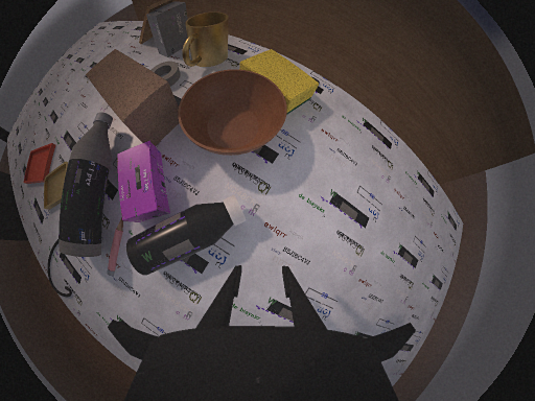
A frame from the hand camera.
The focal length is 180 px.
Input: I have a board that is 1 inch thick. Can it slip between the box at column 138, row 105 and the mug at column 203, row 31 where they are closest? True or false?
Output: true
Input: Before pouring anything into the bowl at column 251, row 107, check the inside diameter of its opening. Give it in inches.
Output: 5 inches
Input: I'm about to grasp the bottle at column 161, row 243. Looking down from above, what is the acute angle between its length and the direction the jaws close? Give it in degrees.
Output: 27°
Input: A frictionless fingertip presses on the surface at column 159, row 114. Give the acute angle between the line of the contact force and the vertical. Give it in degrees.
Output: 90°
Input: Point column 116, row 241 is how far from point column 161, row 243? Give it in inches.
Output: 4 inches
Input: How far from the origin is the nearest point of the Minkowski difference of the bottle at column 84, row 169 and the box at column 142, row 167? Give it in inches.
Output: 1 inch
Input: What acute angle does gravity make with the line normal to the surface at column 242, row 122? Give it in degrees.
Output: 0°
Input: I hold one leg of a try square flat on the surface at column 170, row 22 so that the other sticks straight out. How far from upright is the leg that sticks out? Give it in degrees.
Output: 90°
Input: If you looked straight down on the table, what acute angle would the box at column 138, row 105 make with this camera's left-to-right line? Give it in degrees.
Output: 40°
